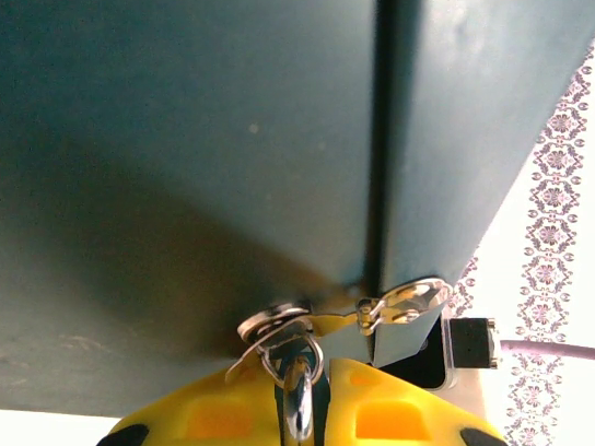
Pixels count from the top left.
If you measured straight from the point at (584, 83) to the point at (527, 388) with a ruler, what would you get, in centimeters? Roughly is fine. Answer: ~48 cm
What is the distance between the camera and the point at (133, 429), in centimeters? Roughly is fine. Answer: ~6 cm
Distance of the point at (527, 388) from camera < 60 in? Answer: Yes
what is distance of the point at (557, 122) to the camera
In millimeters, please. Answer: ~669 mm
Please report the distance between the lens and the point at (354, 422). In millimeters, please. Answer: ~66 mm
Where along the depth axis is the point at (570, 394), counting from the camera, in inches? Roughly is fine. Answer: ~24 in
